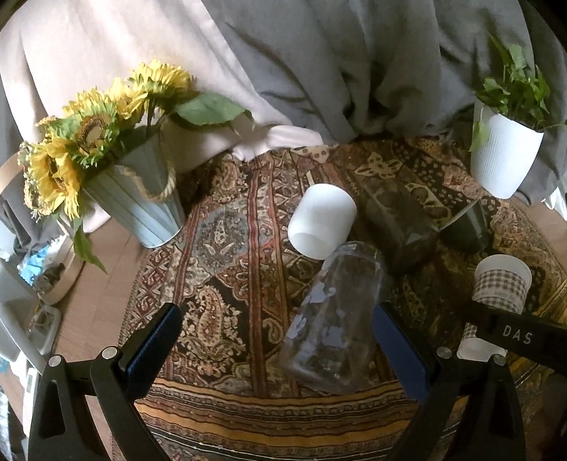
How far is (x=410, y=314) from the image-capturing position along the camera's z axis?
0.644 ft

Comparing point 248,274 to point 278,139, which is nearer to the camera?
point 248,274

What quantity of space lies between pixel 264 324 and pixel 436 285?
19.2 centimetres

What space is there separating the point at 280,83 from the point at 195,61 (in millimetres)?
158

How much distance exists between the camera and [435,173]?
1.119 ft

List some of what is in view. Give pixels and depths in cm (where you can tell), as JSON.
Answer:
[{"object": "tall clear glass", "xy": [335, 321]}, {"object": "white cup", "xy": [322, 220], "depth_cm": 23.7}, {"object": "green plant", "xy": [504, 160]}]

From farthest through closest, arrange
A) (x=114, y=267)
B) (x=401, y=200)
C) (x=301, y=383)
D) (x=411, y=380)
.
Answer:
(x=114, y=267) > (x=401, y=200) > (x=301, y=383) > (x=411, y=380)

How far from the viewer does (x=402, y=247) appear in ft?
0.648

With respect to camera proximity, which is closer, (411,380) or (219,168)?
(411,380)

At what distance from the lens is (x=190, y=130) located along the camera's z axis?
35.3cm

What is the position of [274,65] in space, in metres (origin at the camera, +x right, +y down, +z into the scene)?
(-0.013, -0.284, 0.324)

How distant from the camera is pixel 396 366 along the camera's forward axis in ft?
0.244

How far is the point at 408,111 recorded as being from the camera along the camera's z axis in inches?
11.85

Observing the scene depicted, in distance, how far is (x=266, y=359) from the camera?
0.641 feet

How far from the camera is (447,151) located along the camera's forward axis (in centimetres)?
36.1

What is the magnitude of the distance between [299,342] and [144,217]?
0.278 m

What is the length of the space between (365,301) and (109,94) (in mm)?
381

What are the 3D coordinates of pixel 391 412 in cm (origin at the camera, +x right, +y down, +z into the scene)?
(9.4, 15.4, 13.5)
